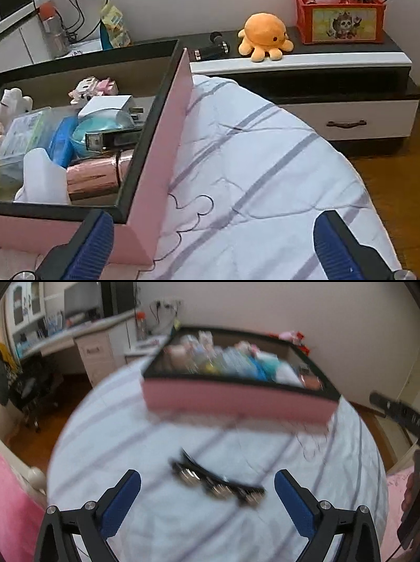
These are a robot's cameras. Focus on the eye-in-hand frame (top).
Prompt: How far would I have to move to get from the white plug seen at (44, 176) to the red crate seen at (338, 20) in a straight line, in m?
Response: Estimated: 1.116 m.

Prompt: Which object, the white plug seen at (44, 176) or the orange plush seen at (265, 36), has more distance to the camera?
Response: The orange plush.

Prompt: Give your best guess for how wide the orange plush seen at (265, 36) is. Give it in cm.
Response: 17.1 cm, roughly.

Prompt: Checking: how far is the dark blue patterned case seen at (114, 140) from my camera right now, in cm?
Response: Approximately 26.9 cm.

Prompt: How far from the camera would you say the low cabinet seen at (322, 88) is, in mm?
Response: Looks like 1068 mm.

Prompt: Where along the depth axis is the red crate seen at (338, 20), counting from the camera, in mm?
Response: I'd estimate 1051 mm.

